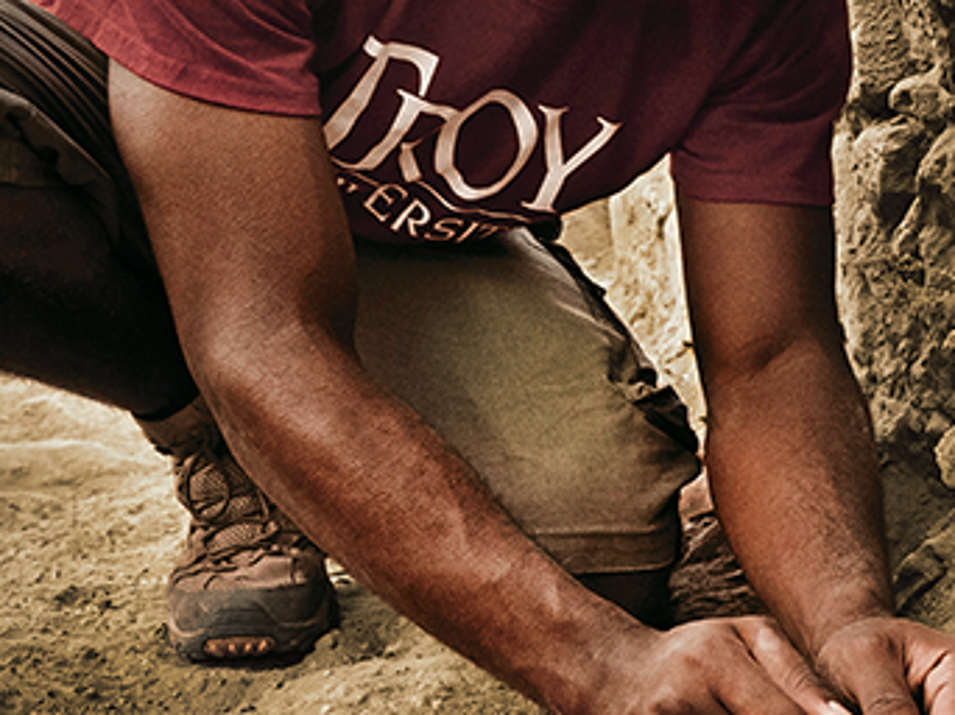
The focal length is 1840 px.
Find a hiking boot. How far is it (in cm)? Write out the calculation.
Pixel: (235, 554)
Endpoints: (182, 411), (275, 652)
Span in the image = √((275 - 182)² + (652 - 411)²) = 258 px
True span ≈ 19.6 cm
Depth = focal length × true span / span in the image = 1840 × 19.6 / 258 = 139.8 cm
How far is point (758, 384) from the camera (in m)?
1.253
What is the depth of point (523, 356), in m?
1.422
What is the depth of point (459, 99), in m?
1.162
